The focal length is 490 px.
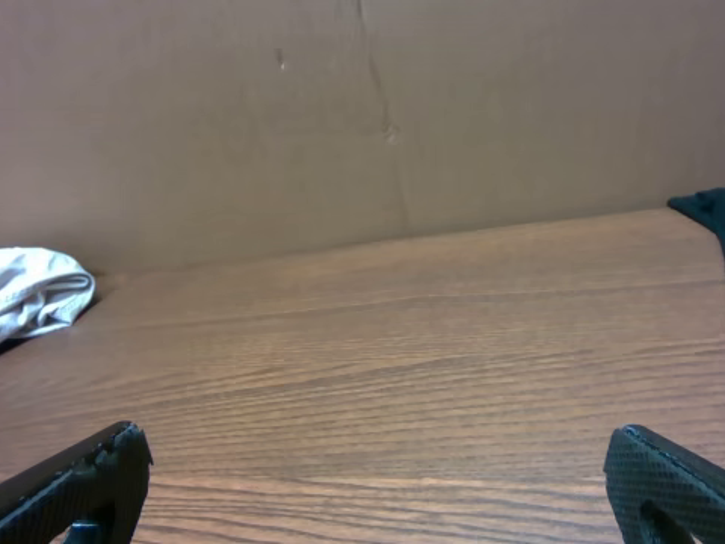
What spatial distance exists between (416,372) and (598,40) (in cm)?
39.0

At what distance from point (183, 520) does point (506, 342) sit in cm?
27.2

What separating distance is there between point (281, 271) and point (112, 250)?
0.956ft

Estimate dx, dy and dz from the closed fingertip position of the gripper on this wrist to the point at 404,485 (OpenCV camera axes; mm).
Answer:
(24, 99, 210)

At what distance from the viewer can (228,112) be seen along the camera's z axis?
1.958ft

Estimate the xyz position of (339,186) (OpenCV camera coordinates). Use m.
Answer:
(-0.029, -0.109, 0.627)

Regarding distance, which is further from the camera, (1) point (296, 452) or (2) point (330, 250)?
(2) point (330, 250)

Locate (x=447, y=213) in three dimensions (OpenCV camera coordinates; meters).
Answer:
(0.109, -0.074, 0.622)

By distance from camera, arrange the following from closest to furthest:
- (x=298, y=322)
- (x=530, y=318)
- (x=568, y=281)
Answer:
(x=530, y=318) → (x=568, y=281) → (x=298, y=322)

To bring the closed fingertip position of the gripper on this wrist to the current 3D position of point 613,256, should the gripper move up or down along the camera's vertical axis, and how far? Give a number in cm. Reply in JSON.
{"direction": "up", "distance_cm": 5.1}

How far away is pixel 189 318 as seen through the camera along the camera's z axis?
577mm

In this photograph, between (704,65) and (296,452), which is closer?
(296,452)

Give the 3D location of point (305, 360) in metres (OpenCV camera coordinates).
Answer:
(-0.051, 0.081, 0.449)

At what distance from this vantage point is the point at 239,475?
34.4 centimetres

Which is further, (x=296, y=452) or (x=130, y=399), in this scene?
(x=130, y=399)

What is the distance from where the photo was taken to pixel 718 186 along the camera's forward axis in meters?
0.549

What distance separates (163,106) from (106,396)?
35.0 centimetres

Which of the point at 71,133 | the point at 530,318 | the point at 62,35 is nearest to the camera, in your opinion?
the point at 530,318

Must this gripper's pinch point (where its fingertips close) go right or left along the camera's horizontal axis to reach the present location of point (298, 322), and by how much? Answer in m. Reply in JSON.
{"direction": "left", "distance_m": 0.069}

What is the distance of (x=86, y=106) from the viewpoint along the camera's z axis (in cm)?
62.3

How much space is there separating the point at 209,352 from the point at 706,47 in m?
0.590

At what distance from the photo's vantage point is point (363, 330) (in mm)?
472

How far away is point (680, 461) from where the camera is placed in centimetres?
7.3

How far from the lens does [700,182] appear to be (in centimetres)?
55.0

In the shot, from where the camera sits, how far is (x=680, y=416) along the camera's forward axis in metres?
0.301

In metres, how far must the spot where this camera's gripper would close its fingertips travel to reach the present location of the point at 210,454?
0.314

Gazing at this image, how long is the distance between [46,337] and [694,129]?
801mm
